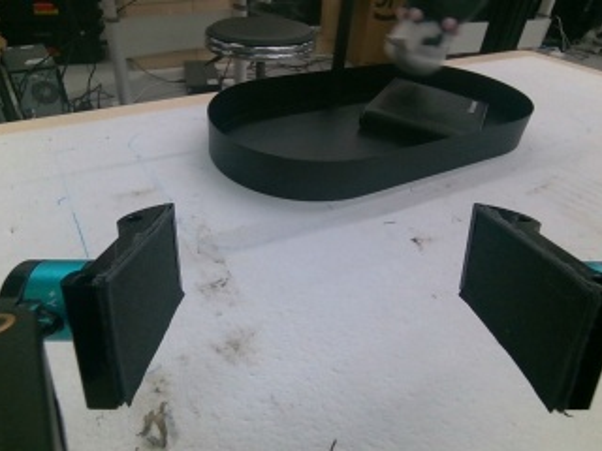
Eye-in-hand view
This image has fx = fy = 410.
[request] The surface at 352,111 or the surface at 569,373, farther from camera?
[reply] The surface at 352,111.
[request] Out of the surface at 275,316 and the surface at 85,275, which one is the farther away?
[reply] The surface at 275,316.
[request] Is the surface at 339,77 nearer the camera than the surface at 8,132, or is it the reverse?
[reply] The surface at 8,132.
[request] what depth is the surface at 572,132 at
Round it.
[reply] 43 cm.
